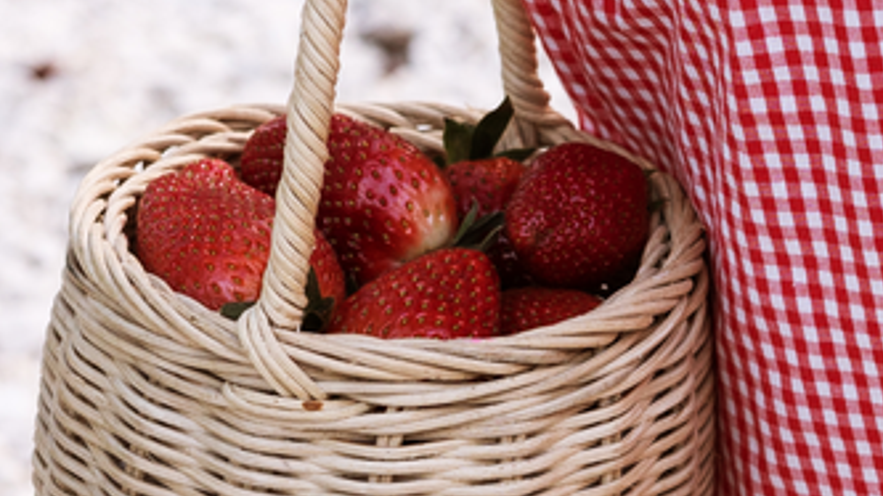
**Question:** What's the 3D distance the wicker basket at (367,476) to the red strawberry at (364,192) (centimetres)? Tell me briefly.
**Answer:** Just about 11.0 cm.

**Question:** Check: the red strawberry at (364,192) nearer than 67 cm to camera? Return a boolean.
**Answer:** false

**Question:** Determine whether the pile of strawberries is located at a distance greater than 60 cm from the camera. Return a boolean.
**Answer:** true

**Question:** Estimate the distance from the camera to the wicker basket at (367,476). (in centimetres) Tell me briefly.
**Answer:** Maybe 111.2 cm.

